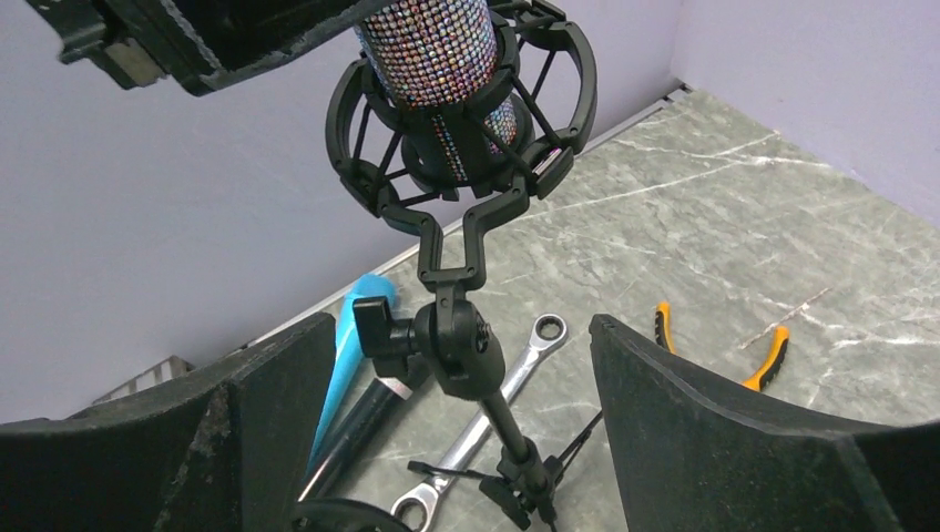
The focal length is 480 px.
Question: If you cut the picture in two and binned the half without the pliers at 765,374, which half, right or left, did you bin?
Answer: Left

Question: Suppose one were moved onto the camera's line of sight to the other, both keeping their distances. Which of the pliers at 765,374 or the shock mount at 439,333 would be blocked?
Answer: The pliers

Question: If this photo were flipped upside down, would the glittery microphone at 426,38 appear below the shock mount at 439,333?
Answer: Yes

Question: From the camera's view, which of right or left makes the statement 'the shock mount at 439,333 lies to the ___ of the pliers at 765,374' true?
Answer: Left

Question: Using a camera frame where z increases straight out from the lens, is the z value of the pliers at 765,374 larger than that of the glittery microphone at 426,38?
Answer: Yes

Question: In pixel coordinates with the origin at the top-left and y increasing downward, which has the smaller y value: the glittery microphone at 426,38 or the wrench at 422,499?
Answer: The glittery microphone

